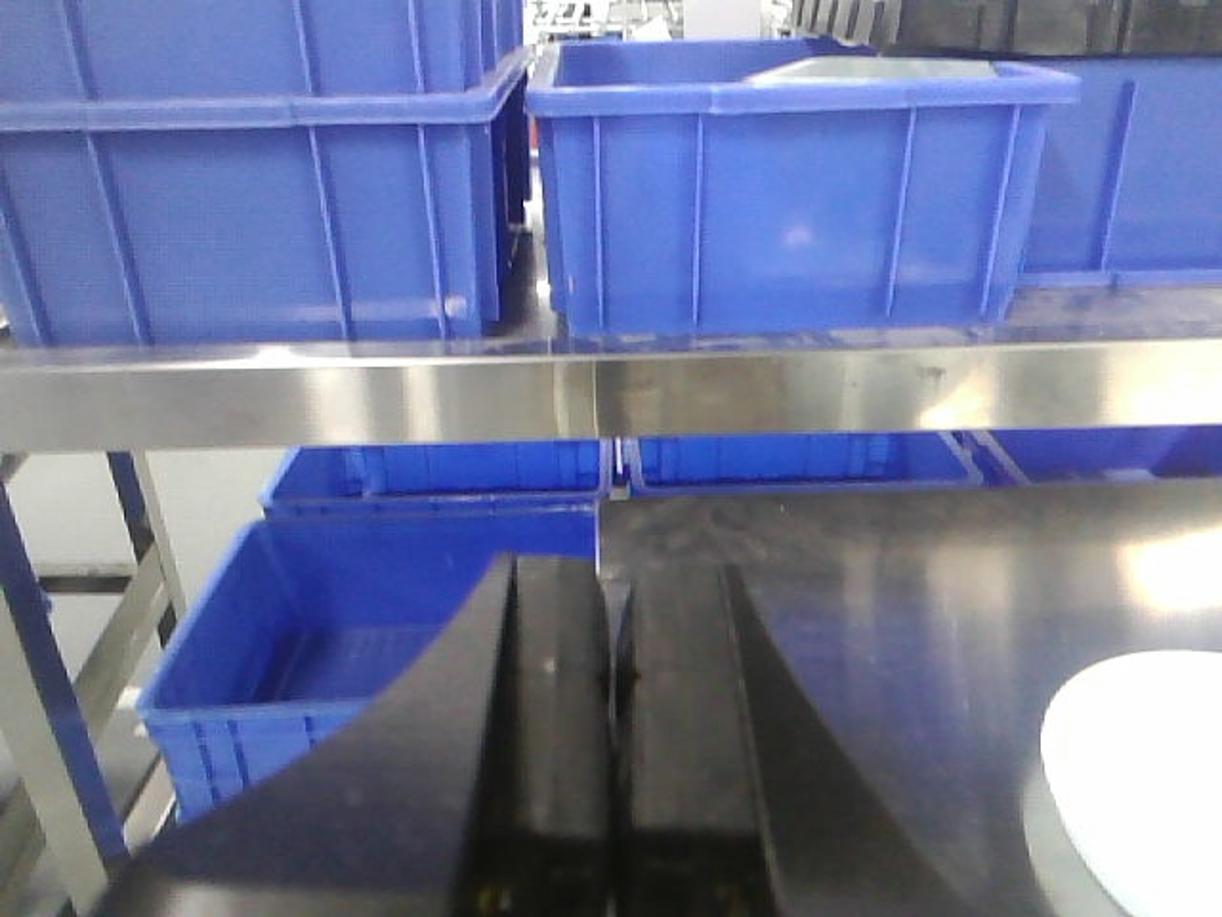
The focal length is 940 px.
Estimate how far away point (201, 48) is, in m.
0.57
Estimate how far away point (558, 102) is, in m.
0.59
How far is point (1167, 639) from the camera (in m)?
0.50
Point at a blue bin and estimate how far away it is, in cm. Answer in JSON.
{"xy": [1127, 214], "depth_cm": 74.5}
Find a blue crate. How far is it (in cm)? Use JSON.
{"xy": [718, 205], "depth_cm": 62.6}
